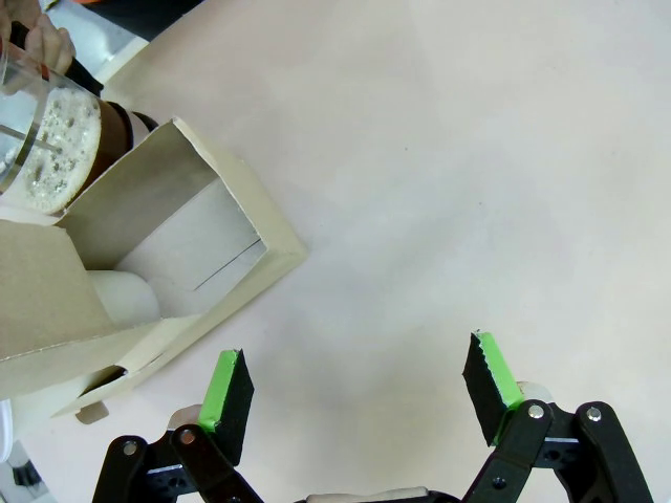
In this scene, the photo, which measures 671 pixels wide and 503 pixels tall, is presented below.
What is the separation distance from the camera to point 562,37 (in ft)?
0.748

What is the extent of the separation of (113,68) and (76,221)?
167.8 centimetres

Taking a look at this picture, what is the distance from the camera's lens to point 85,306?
15.6 cm

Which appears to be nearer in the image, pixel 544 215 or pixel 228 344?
pixel 544 215

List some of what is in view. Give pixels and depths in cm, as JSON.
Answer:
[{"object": "open cardboard box", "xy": [157, 198], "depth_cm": 22.6}]

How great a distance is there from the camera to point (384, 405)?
233 millimetres

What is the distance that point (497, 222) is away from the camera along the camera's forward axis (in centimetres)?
23.0

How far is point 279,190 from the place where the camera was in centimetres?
25.2

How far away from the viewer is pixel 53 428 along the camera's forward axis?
0.271 metres

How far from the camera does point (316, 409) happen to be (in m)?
0.239

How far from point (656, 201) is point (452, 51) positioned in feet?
0.634

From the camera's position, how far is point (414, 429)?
0.229m

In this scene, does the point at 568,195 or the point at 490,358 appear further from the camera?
the point at 568,195

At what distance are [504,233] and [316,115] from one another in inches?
5.88

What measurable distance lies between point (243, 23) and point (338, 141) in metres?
0.138

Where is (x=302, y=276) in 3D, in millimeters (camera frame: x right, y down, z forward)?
(-21, 12, 246)

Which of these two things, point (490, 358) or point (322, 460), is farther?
point (322, 460)

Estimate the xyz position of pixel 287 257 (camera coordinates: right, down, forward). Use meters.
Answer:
(-0.026, 0.000, 0.210)
